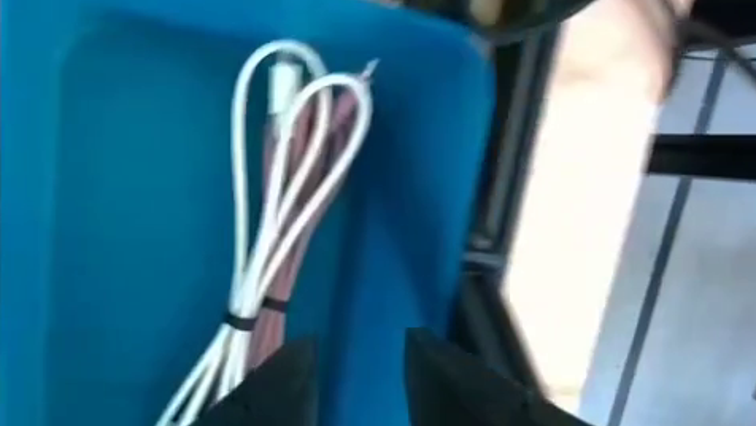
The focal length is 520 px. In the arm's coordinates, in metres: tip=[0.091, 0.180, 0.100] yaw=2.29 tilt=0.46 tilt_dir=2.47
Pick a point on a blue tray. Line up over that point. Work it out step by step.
Blue tray: at (84, 210)
Going straight down, the gripper lands at: (215, 238)
Offset right in the picture ≈ -0.046 m
Offset up in the picture ≈ 0.015 m
Picture right, in the arm's axes = (cos(yaw), sin(yaw)) = (cos(2.29), sin(2.29)) = (-0.659, 0.752)
Picture up, in the arm's axes = (-sin(yaw), cos(yaw)) = (-0.752, -0.659)
Move = offset right × picture right + offset up × picture up = -0.046 × (-0.659, 0.752) + 0.015 × (-0.752, -0.659) = (0.019, -0.044) m
Target = tip + move = (0.091, 0.180) + (0.019, -0.044) = (0.110, 0.136) m
Distance to move = √(0.019² + (-0.044)²) = 0.048 m
Already lined up (within 0.02 m)? 0.048 ≥ 0.02, so no
